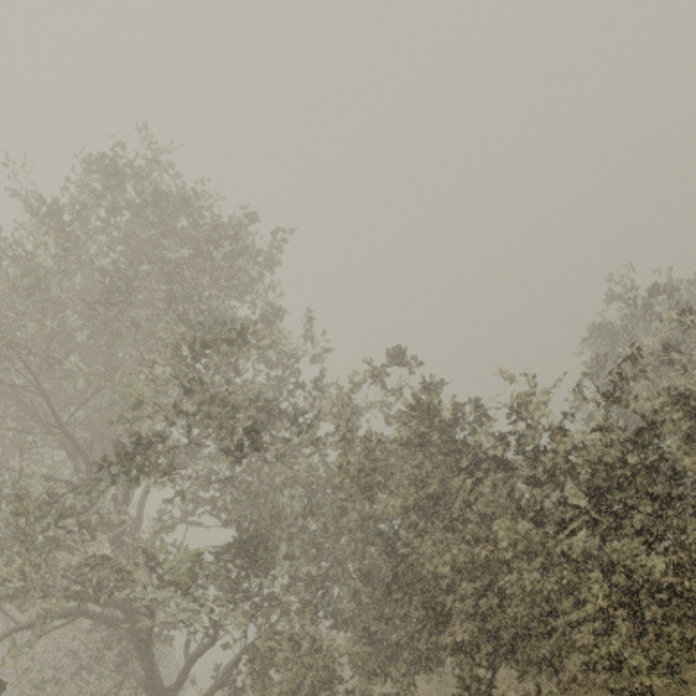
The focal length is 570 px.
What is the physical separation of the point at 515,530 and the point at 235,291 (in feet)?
21.5

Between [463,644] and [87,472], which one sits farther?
[87,472]

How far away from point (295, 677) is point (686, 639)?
641 centimetres

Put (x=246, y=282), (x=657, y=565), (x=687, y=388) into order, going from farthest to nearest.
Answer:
(x=246, y=282) > (x=687, y=388) > (x=657, y=565)

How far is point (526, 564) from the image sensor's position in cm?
795

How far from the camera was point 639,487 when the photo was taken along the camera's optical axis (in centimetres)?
642

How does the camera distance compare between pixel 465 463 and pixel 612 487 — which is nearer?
pixel 612 487

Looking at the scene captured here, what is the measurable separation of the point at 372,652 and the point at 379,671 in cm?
195

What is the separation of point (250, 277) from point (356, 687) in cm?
867

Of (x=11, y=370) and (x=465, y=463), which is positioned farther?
(x=11, y=370)

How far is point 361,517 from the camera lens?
11223mm

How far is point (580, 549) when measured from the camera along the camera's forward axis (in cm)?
680

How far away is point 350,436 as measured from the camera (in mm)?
8495

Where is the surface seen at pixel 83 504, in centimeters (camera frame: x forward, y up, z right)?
(791, -210, -348)

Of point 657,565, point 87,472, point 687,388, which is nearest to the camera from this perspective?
point 657,565

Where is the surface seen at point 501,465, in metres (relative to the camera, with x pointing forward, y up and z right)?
(8.45, -1.77, 2.32)

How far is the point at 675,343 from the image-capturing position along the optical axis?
13.2 metres

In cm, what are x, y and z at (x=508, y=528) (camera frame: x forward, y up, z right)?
(758, -244, 218)

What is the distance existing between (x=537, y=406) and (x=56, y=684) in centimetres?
1045

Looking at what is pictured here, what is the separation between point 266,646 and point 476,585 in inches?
152

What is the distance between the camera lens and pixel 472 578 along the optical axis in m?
8.65

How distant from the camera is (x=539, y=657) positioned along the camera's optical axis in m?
7.51

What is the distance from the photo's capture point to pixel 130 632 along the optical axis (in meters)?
10.1
